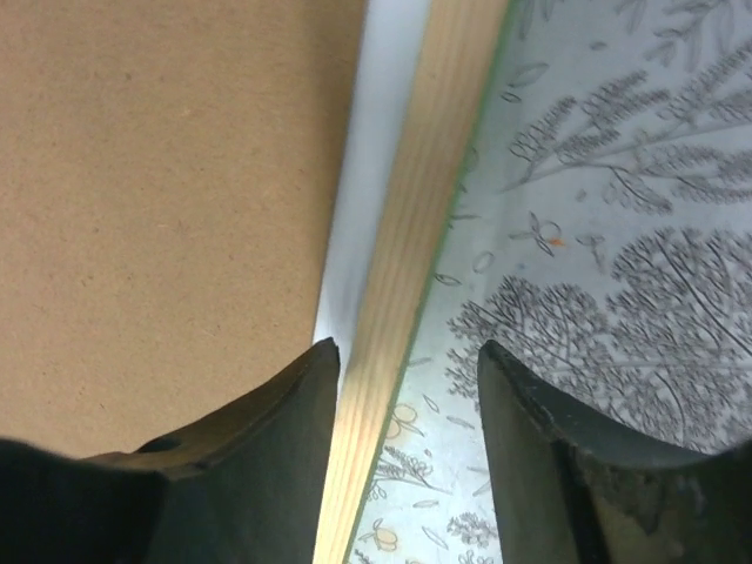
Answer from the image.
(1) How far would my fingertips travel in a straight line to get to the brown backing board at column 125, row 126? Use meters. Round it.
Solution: 0.10 m
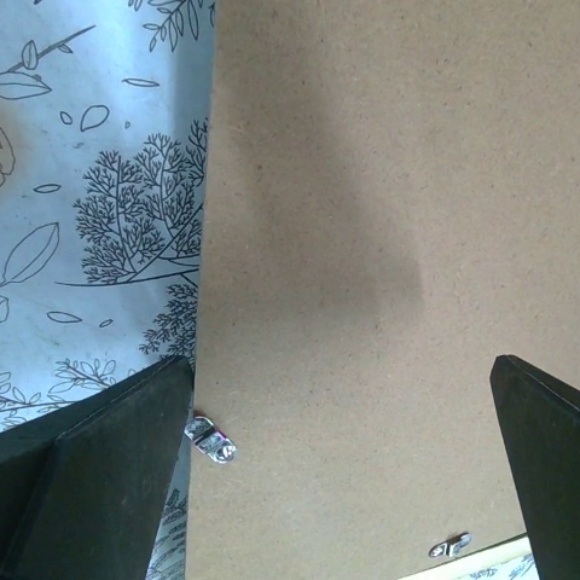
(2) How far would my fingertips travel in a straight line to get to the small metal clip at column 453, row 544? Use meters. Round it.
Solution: 0.15 m
